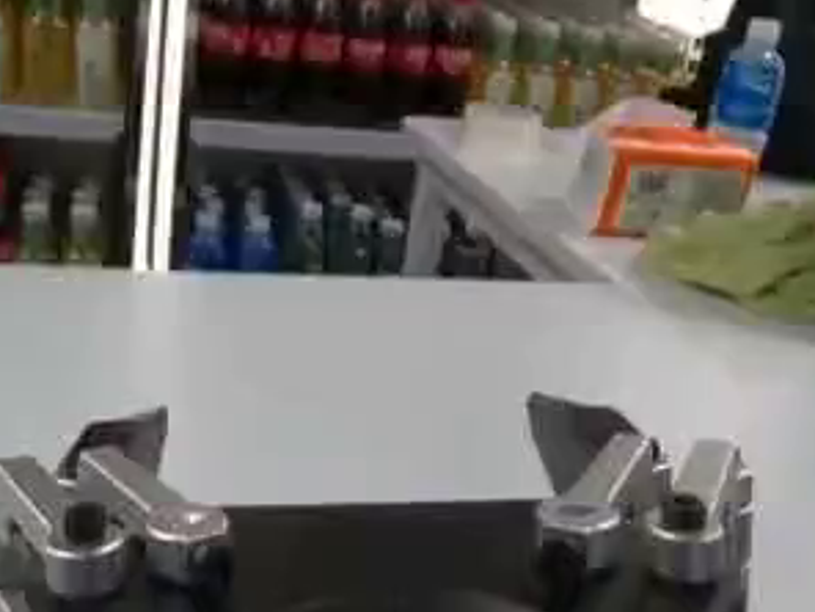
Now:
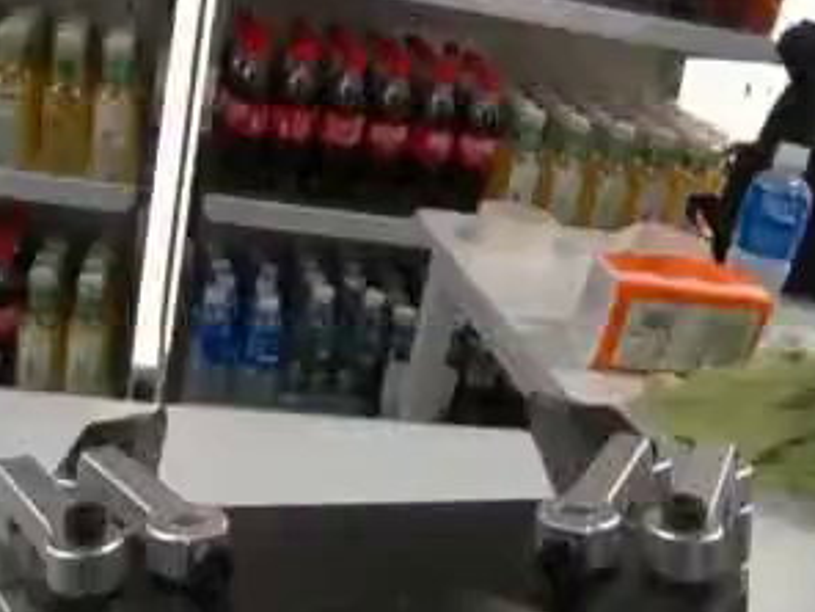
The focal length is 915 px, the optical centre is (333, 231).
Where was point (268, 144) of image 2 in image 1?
[251, 65]
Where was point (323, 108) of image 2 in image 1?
[302, 28]
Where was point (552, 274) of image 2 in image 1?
[541, 165]
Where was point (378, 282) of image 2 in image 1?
[364, 197]
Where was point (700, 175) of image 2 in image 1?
[666, 75]
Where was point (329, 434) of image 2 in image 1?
[367, 288]
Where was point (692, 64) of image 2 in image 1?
out of view
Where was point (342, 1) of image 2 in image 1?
out of view
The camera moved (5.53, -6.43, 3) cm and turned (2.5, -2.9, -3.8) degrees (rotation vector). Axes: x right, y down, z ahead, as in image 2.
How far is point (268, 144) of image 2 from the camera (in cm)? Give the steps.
Same point in image 1: (251, 65)
Lens distortion: small
Corrected for the turn = (251, 65) rotated by (-2.5, 2.9, 3.8) degrees = (308, 103)
Parallax in y = 103 - 144 = -41 px
Pixels from centre = 103 - 231 = -128 px
Depth = (focal length × move down - pixels from centre × move ahead) / parallax = (915 × (-6.43) - (-128) × 3) / (-41) = (-5883.45 - (-384)) / (-41) = -5499.45 / (-41) = 134.1 cm
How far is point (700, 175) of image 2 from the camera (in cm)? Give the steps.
Same point in image 1: (666, 75)
Lens distortion: small
Corrected for the turn = (666, 75) rotated by (-2.5, 2.9, 3.8) degrees = (726, 137)
Parallax in y = 137 - 175 = -38 px
Pixels from centre = 137 - 231 = -94 px
Depth = (focal length × move down - pixels from centre × move ahead) / parallax = (915 × (-6.43) - (-94) × 3) / (-38) = (-5883.45 - (-282)) / (-38) = -5601.45 / (-38) = 147.4 cm
